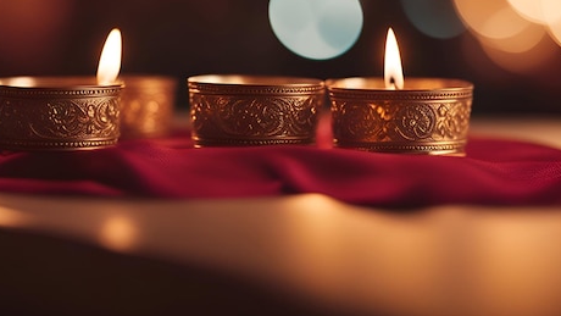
How long is the engraved metal candle holder at (401, 115) in centimetres?
=> about 5.2 centimeters
gripper aperture needed for the candle flame at (392, 62) in centimetres?
=> about 0.7 centimeters
From where this photo was taken, how far away is the candle flame at (392, 62) in centimetres?
=> about 57.1 centimeters
distance from camera to the engraved metal candle holder at (401, 115) in centimetres?
=> about 54.9 centimeters
What is the real-world size of the candle flame at (392, 62) at its longest in centimetres?
=> about 2.4 centimeters
